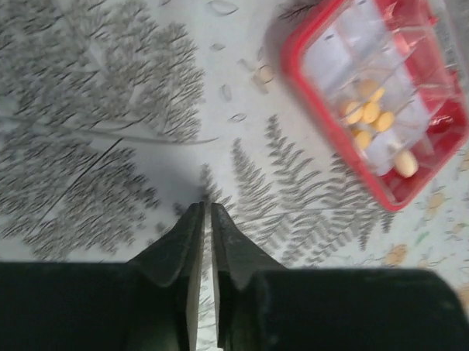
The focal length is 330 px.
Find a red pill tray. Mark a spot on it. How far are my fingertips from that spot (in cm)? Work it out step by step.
Where the fingertips would meet: pixel (205, 210), depth ≈ 14.9 cm
Red pill tray: pixel (364, 37), depth ≈ 14.6 cm
Forward = object depth − fingertip depth = 14.6 − 14.9 = -0.3 cm
Right of the fingertips ≈ 7.0 cm
Down from the fingertips ≈ -7.7 cm
Distance = √(forward² + right² + down²) = √((-0.3)² + 7.0² + (-7.7)²) = 10.4 cm
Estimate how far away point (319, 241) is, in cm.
18.8
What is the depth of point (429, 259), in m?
0.236
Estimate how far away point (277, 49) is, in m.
0.139
